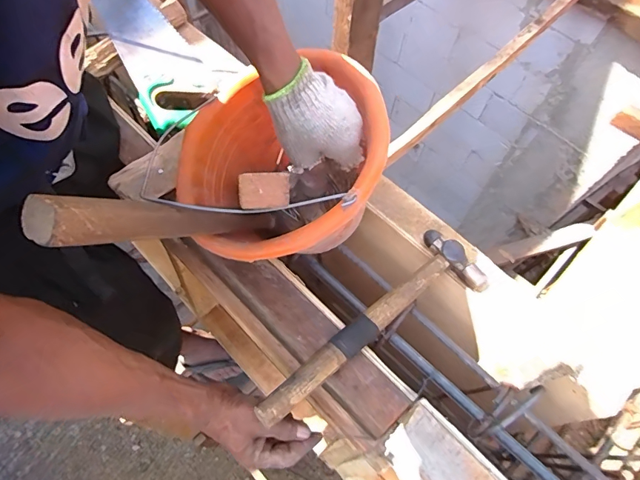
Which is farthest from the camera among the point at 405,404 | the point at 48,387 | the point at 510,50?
the point at 510,50

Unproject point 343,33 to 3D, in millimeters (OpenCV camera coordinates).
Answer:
(32, -286, 578)

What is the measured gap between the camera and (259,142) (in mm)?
592

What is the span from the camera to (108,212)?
1.041ft

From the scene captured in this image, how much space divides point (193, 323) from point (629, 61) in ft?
6.067

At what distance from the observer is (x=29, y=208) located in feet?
0.940

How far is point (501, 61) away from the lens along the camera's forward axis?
133.5cm

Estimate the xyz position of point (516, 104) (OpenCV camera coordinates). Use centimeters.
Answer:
(99.1, -68.5, 210.1)

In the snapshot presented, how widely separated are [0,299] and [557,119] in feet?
7.407

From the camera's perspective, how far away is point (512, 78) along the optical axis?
80.17 inches

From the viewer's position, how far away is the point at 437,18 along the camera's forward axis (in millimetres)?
2116

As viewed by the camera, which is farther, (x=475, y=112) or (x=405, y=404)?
(x=475, y=112)

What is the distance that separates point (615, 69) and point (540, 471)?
1784 millimetres

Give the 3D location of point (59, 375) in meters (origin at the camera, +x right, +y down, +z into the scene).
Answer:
(-0.218, 0.114, 0.349)

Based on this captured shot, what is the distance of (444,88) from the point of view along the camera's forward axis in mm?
2218

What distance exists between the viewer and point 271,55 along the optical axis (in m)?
0.400

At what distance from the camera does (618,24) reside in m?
1.580

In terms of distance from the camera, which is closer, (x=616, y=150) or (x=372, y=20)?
(x=372, y=20)

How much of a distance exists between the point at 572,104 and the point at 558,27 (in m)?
0.338

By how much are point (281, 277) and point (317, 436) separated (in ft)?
0.637

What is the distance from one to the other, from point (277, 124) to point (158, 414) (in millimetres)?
316

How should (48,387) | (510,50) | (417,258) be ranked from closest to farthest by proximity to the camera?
(48,387), (417,258), (510,50)

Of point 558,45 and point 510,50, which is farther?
point 558,45
